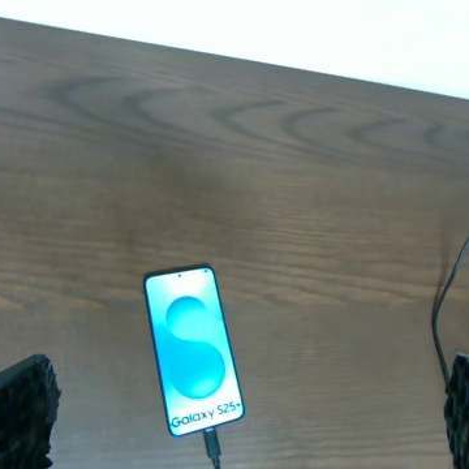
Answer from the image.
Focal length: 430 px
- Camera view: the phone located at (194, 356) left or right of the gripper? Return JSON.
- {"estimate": "left"}
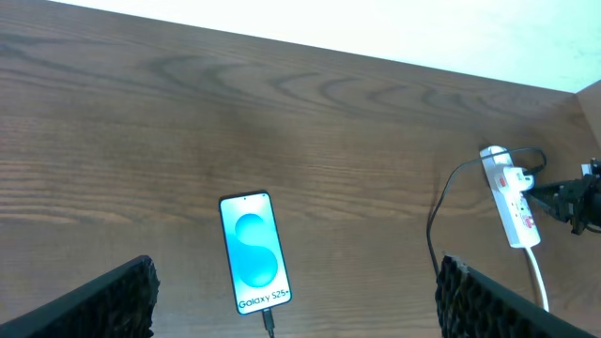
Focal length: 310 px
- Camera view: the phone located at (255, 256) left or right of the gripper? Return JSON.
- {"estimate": "left"}
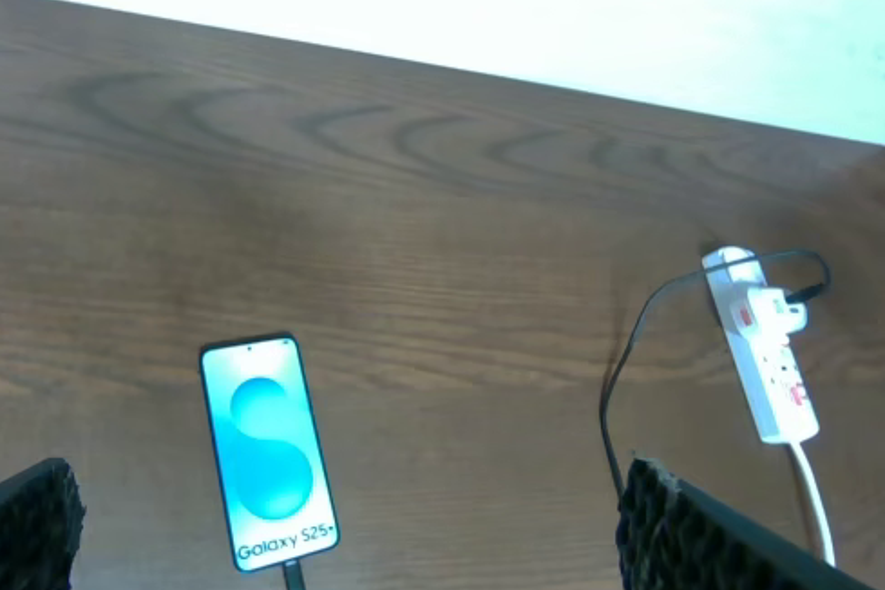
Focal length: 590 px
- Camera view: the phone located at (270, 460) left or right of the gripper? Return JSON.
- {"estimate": "left"}
